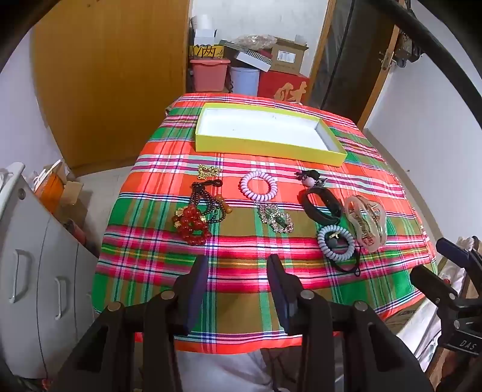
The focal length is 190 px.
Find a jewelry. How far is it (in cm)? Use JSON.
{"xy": [255, 175], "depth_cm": 26.8}
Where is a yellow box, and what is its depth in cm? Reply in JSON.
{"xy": [214, 142], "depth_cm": 27.9}
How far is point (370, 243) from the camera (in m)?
0.21
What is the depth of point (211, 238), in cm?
20.8
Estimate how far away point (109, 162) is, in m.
0.87
